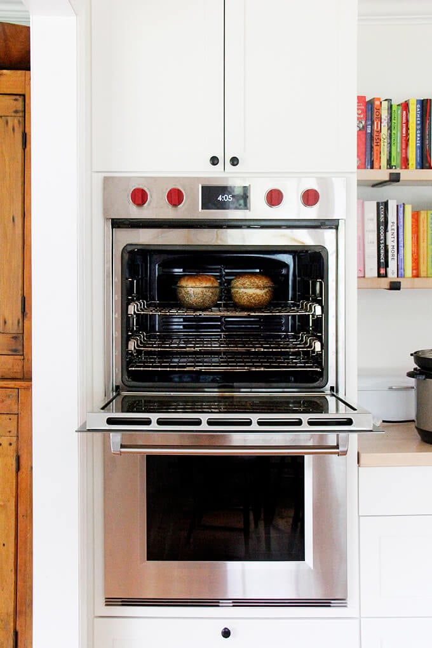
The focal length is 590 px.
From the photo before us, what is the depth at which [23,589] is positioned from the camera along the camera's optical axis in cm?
163

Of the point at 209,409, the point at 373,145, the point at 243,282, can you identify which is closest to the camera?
the point at 209,409

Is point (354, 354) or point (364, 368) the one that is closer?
point (354, 354)

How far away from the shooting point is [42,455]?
4.94ft

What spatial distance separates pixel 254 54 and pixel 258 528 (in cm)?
128

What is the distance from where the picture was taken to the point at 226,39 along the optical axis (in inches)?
62.7

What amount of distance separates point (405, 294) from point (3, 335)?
4.76 feet

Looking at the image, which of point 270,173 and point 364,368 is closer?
point 270,173

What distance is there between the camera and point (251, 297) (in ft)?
5.41

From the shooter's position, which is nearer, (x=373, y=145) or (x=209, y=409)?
(x=209, y=409)

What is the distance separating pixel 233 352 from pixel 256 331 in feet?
0.34

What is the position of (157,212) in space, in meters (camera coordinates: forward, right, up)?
(1.61, -0.16, 0.30)

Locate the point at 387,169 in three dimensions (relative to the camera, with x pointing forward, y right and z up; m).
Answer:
(1.99, 0.58, 0.52)

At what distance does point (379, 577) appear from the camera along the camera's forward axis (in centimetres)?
160

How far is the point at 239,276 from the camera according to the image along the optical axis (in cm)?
170

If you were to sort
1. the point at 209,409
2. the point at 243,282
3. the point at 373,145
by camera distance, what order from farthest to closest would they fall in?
the point at 373,145, the point at 243,282, the point at 209,409

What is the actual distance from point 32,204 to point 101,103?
351 millimetres

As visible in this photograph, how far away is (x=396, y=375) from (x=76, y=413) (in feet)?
4.08

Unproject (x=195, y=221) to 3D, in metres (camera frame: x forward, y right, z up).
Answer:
(1.62, -0.05, 0.28)

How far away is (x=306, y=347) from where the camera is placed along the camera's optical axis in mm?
1629

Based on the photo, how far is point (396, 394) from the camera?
2.15 metres

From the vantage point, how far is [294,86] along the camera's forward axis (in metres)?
1.60

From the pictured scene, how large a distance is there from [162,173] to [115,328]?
1.45 feet
